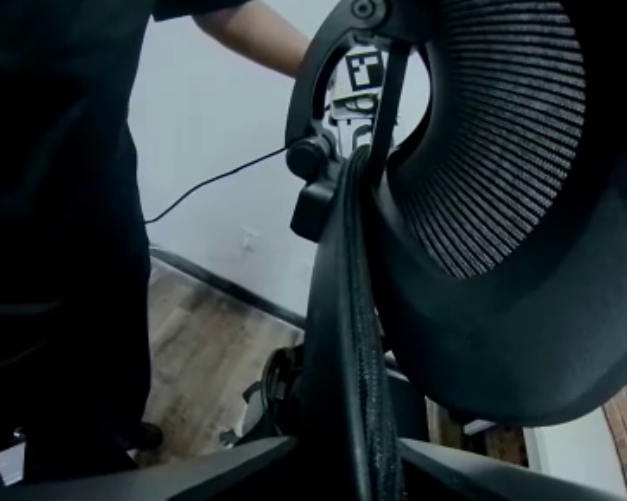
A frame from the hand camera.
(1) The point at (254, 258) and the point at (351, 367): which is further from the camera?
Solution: The point at (254, 258).
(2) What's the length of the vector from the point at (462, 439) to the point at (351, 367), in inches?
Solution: 64.6 inches.
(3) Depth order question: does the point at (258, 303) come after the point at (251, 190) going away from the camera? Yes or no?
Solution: Yes.
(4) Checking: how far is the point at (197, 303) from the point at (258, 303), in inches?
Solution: 11.7 inches.
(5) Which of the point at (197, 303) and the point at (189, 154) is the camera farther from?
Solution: The point at (197, 303).
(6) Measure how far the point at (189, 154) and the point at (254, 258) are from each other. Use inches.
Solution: 20.4 inches.
